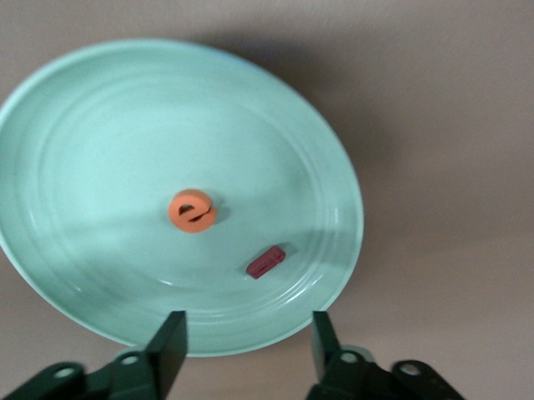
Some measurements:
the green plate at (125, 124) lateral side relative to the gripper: left
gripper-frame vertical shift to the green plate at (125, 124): 10.2 cm up
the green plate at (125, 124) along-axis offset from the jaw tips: 0.9 cm
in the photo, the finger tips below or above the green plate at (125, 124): below
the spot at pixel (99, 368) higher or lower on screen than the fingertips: lower
